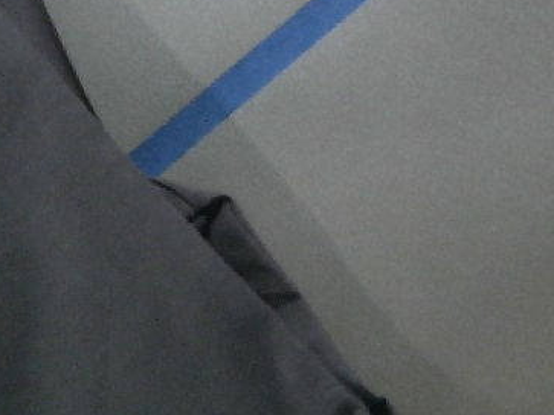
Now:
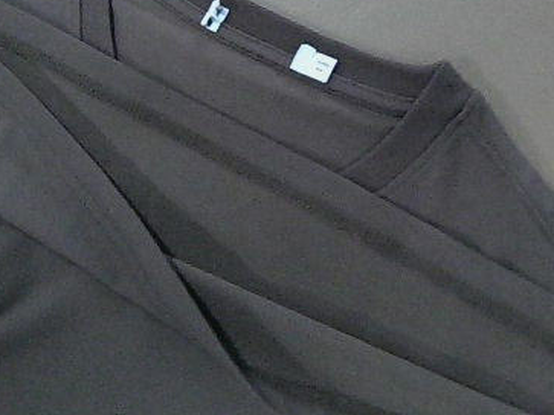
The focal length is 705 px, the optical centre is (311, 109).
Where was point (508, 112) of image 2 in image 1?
out of view
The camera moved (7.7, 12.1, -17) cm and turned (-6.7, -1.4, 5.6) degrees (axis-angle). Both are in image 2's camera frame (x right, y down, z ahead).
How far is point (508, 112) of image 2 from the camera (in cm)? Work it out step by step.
In image 1: out of view, so can't triangulate
Depth ≈ 31.4 cm
